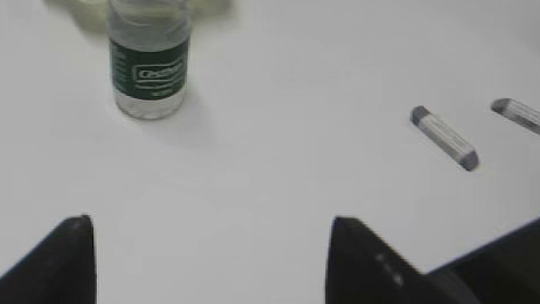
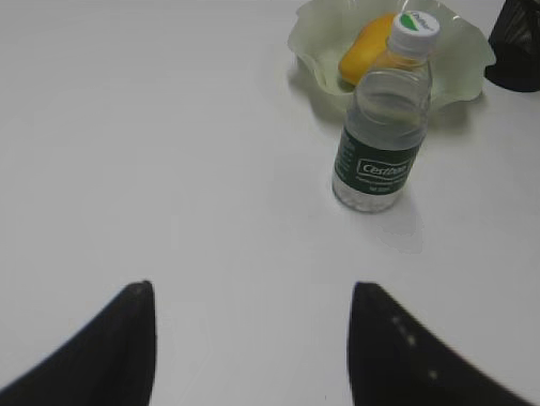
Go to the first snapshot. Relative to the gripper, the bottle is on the left.
